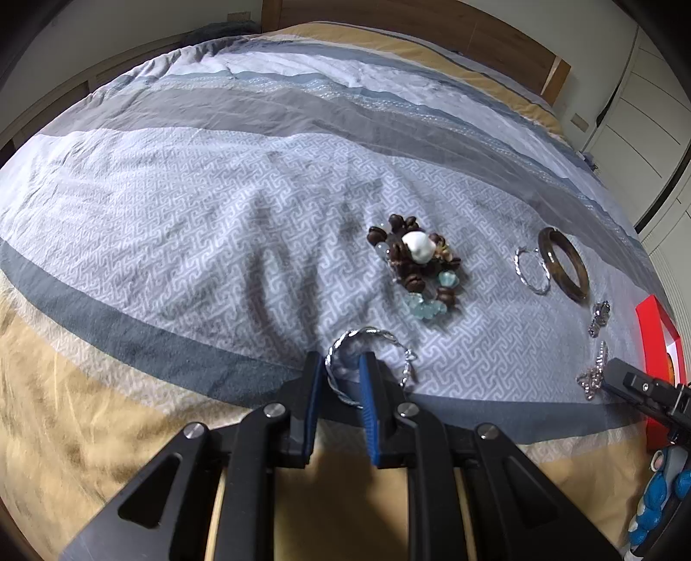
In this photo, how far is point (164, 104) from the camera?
222mm

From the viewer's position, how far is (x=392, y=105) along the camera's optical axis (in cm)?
29.6

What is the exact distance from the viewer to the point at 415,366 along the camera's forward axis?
10.9 centimetres

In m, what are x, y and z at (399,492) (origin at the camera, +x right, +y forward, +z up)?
(0.023, 0.080, -0.080)

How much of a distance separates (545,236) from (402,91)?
0.38m

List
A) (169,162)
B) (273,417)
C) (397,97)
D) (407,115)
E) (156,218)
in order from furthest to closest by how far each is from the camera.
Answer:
1. (397,97)
2. (407,115)
3. (169,162)
4. (156,218)
5. (273,417)

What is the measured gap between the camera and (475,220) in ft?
0.56

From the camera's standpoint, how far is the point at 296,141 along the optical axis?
7.23 inches

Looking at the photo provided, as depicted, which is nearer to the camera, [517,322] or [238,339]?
[238,339]

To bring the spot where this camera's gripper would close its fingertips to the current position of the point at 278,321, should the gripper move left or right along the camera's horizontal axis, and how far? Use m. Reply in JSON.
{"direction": "left", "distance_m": 0.026}

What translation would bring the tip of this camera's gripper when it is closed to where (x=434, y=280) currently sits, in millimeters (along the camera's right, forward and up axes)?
(48, 2, 40)

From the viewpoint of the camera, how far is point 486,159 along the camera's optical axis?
24.7cm

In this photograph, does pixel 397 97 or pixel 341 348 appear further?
pixel 397 97

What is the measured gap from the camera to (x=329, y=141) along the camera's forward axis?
0.19 meters

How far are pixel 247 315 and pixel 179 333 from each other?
3.2 cm

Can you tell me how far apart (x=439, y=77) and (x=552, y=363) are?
902 millimetres

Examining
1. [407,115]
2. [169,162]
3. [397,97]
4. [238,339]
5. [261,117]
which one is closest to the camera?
[238,339]

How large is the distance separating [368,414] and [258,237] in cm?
9.6

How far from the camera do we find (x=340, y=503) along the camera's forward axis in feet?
0.25

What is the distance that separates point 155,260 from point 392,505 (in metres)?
0.16

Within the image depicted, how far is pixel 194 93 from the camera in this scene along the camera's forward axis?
248 millimetres

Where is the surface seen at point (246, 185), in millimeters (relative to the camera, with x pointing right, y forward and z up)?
(-58, 147, 65)

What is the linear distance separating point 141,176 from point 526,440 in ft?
0.97

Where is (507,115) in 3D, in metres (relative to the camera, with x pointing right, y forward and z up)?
(0.500, 0.551, 0.527)

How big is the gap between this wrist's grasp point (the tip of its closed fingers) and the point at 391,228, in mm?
76

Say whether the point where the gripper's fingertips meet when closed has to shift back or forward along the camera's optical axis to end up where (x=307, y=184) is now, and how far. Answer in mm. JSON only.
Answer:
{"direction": "forward", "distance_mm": 22}

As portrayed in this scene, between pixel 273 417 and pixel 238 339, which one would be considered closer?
pixel 273 417
